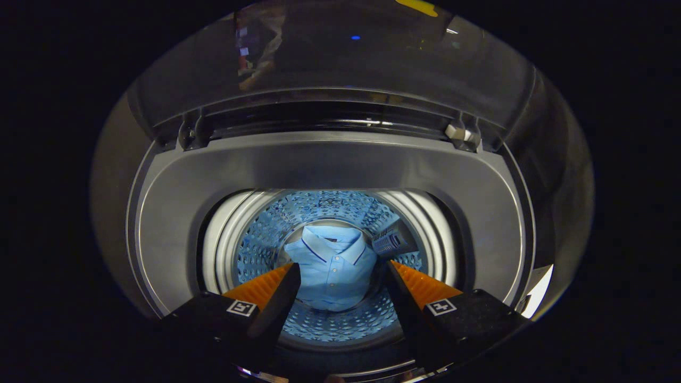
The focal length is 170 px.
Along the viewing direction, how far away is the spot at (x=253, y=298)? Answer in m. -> 0.08 m
